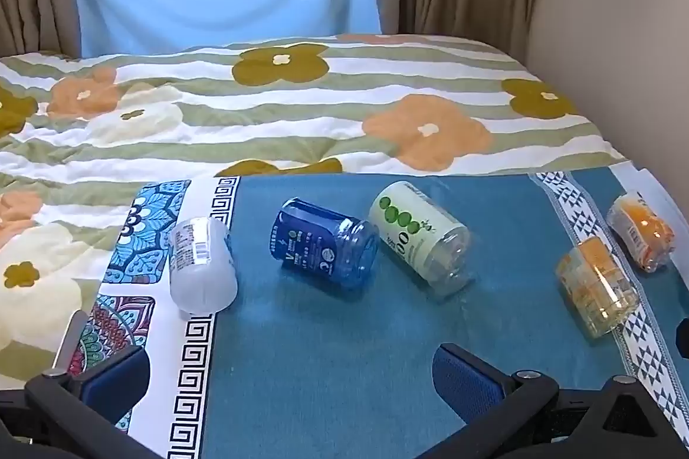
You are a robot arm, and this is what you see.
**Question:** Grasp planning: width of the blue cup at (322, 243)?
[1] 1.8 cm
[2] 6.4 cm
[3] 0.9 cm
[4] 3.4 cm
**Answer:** [2] 6.4 cm

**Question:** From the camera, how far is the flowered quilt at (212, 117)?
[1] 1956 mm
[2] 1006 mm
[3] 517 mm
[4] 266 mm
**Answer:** [2] 1006 mm

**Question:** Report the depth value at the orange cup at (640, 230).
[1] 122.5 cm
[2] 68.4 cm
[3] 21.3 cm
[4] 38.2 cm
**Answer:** [4] 38.2 cm

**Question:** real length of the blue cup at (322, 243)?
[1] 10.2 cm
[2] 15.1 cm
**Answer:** [1] 10.2 cm

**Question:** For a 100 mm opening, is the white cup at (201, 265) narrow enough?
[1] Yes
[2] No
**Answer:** [1] Yes

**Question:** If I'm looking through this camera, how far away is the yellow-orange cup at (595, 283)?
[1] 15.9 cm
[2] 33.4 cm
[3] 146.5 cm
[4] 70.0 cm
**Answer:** [2] 33.4 cm

